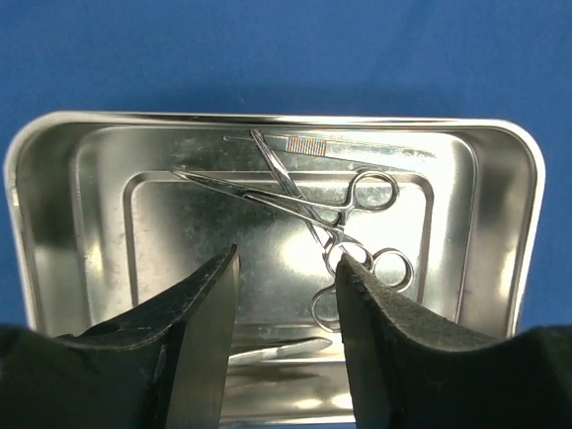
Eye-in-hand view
Question: From the viewpoint of this shot, is the spot at pixel (x=150, y=340) under 4 centimetres away? Reply YES or NO.
Answer: NO

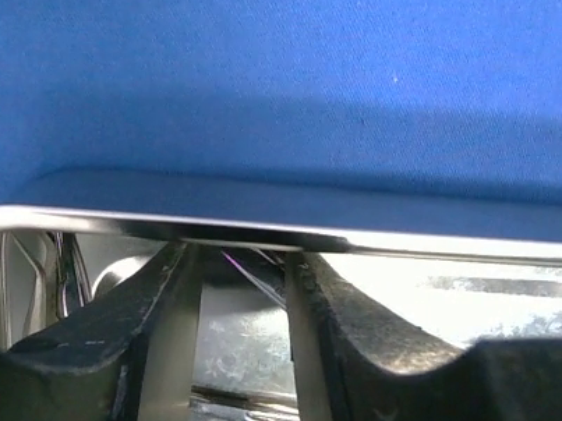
Question: From the viewpoint of this shot, is the spot at pixel (x=234, y=128) under 28 centimetres away? Reply YES or NO.
Answer: YES

